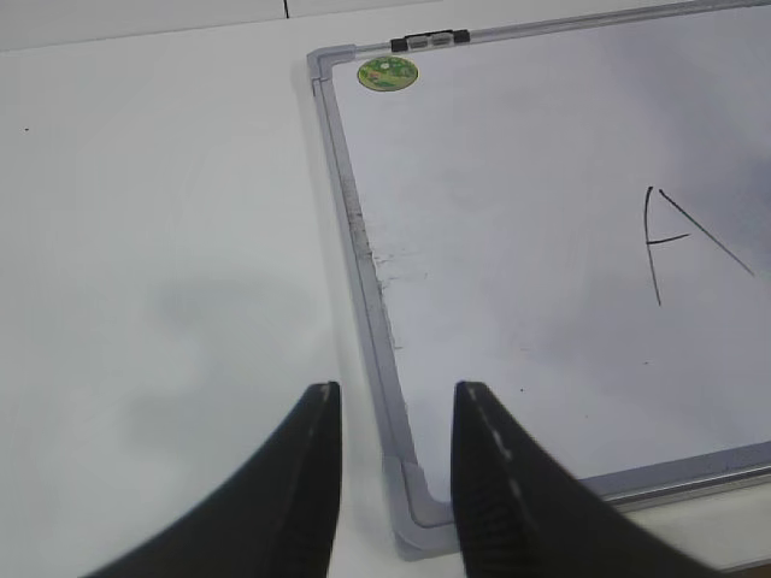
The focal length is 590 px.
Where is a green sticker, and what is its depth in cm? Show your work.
Location: (387, 72)
Opposite edges: (358, 74), (417, 74)
Apparent span = 417 - 358 = 59 px
Actual span ≈ 5.3 cm
Depth = focal length * actual span / apparent span = 590 * 5.3 / 59 = 53.0 cm
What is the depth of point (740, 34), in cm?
55.2
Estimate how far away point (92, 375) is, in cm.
35.3
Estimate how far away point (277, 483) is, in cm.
8.0
